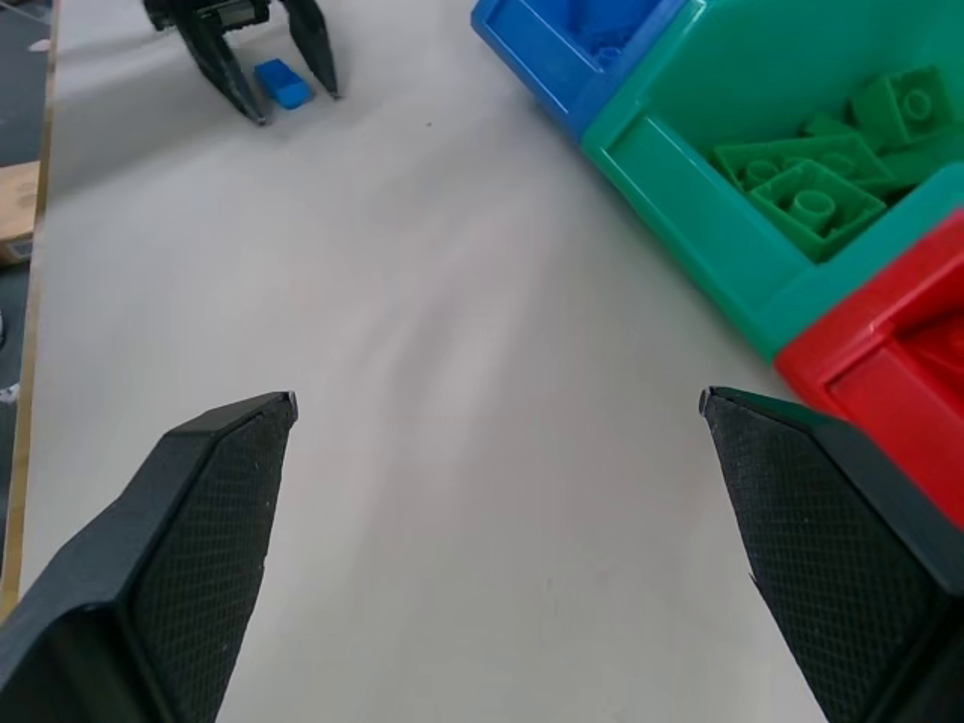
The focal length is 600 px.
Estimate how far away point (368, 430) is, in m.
0.195
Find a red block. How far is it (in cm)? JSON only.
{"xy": [878, 362], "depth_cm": 16.2}
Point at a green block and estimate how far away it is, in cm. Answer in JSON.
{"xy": [906, 106], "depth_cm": 25.1}
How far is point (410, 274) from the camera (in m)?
0.236
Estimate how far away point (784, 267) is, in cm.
18.2
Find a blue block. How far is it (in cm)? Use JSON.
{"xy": [282, 83], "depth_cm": 29.8}
